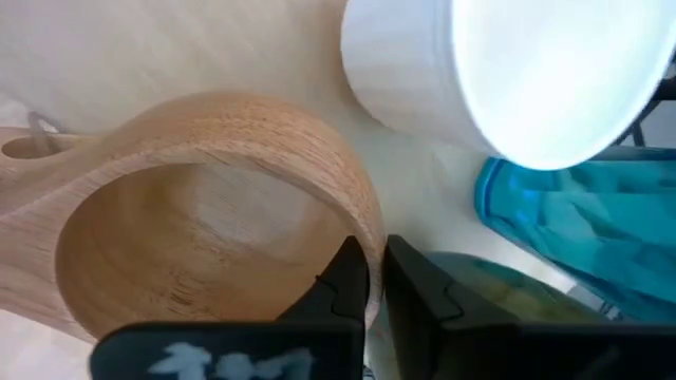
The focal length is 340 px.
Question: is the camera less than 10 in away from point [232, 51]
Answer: yes

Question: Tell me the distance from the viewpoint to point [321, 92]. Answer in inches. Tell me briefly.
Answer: The z-distance from the camera to point [321, 92] is 6.6 in.

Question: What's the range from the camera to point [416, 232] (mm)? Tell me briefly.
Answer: Seen from the camera, point [416, 232] lies at a depth of 214 mm.

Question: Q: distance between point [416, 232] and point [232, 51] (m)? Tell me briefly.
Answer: Measured point to point, point [416, 232] and point [232, 51] are 0.145 m apart.

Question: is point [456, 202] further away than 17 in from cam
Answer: no

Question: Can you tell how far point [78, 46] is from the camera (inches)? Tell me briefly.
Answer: The estimated depth of point [78, 46] from the camera is 5.0 in.

